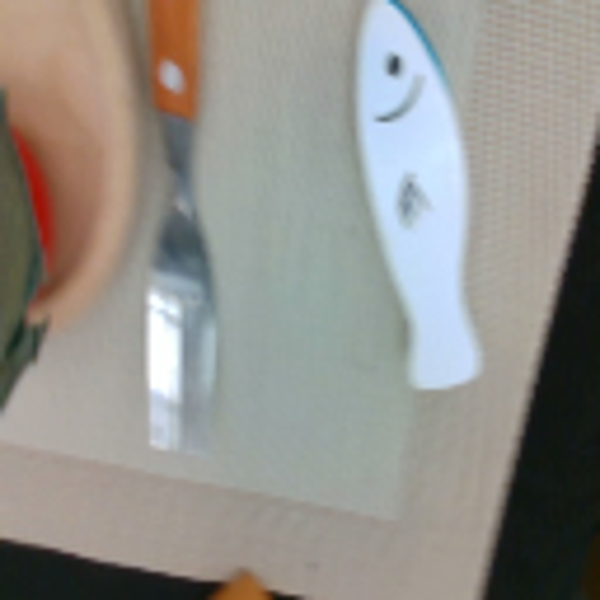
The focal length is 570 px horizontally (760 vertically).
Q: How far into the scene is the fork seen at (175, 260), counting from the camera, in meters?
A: Estimated at 0.232 m.
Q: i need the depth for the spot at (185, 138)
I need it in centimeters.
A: About 21.6 cm from the camera.
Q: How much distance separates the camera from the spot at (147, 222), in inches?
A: Approximately 8.9 in.
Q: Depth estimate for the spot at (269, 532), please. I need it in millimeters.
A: 282 mm from the camera.
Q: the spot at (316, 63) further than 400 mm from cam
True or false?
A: False
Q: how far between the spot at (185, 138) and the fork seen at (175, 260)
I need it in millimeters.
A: The distance is about 38 mm.
